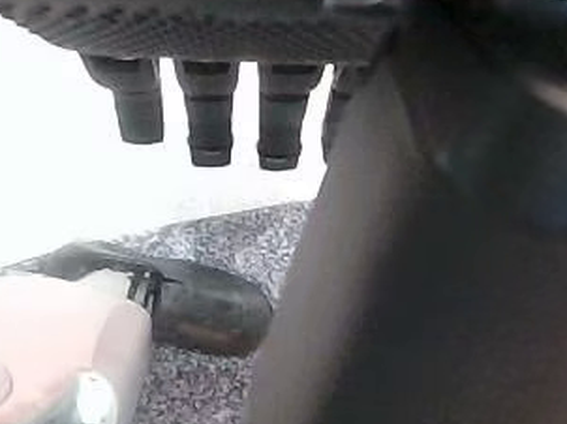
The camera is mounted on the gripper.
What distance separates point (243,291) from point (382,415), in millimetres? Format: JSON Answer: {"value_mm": 423}
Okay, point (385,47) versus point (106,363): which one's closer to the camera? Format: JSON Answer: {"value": "point (385,47)"}
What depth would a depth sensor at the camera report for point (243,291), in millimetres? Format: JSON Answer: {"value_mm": 481}
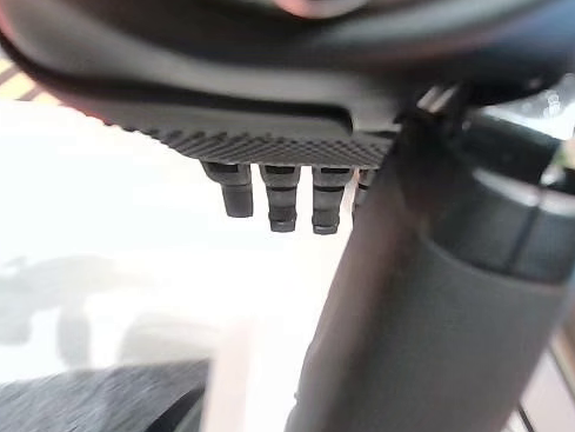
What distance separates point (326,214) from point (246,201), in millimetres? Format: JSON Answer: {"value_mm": 38}
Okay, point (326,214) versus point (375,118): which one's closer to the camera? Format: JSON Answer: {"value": "point (375,118)"}
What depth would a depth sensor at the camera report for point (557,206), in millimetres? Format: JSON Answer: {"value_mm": 41}
